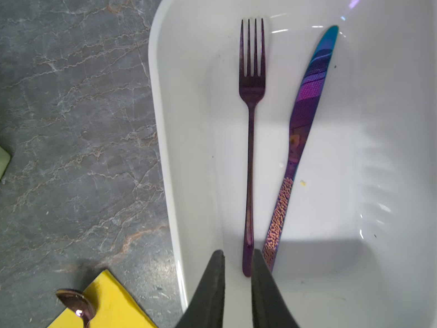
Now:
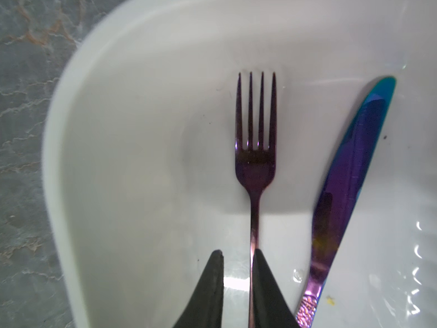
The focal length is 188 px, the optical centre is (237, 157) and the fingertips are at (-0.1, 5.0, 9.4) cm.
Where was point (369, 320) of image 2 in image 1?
[330, 198]
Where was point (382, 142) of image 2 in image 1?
[333, 70]
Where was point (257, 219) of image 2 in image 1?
[253, 125]
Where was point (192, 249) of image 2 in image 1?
[208, 149]
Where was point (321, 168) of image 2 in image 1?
[294, 88]
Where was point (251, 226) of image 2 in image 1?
[249, 130]
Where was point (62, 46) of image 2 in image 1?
[129, 14]
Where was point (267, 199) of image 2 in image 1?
[259, 111]
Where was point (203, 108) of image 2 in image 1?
[219, 50]
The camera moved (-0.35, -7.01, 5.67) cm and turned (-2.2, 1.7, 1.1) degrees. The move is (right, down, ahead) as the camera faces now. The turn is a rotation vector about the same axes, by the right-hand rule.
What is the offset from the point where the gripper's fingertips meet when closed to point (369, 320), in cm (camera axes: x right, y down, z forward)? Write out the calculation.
In image 1: (330, 198)
Lens distortion: small
Corrected for the turn = (330, 198) rotated by (2.2, -1.7, -1.1) degrees = (323, 188)
Parallax in y = 188 - 320 = -132 px
Pixels from centre = 188 - 157 = 31 px
Depth = (focal length * move down - pixels from centre * move ahead) / parallax = (188 * (-7.01) - 31 * 5.67) / (-132) = (-1317.88 - 175.77) / (-132) = -1493.65 / (-132) = 11.3 cm
Right of the camera ~ 8.0 cm
Down from the camera ~ 9.2 cm
Offset = (right, down, depth) - fingertips = (8.0, 9.2, 11.3) - (-0.1, 5.0, 9.4) = (8.1, 4.2, 1.9) cm
Between the fingers? no
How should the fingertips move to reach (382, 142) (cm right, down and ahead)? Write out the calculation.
In image 1: (333, 70)
Lens distortion: small
Corrected for the turn = (333, 70) rotated by (2.2, -1.7, -1.1) degrees = (326, 61)
Parallax in y = 61 - 142 = -81 px
Pixels from centre = 61 - 157 = -96 px
Depth = (focal length * move down - pixels from centre * move ahead) / parallax = (188 * (-7.01) - (-96) * 5.67) / (-81) = (-1317.88 - (-544.32)) / (-81) = -773.56 / (-81) = 9.6 cm
Right of the camera = (x - centre x) * depth / focal length = (382 - 237) * 9.6 / 188 = 7.4 cm
Down from the camera = (y - centre y) * depth / focal length = (142 - 157) * 9.6 / 188 = -0.8 cm
Offset = (right, down, depth) - fingertips = (7.4, -0.8, 9.6) - (-0.1, 5.0, 9.4) = (7.5, -5.8, 0.2) cm
Between the fingers? no
